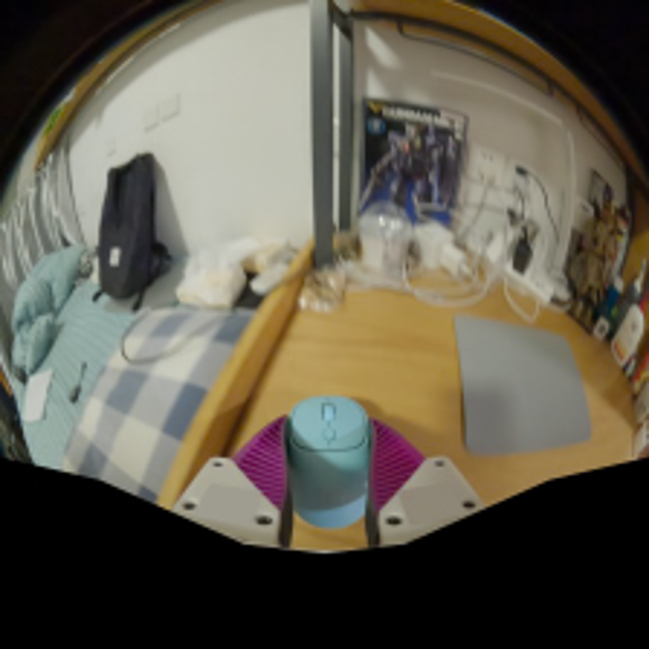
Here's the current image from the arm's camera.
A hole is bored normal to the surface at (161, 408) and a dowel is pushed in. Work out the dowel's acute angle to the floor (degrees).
82
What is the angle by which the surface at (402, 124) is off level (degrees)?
88
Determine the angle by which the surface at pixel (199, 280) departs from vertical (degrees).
62
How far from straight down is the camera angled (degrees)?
45
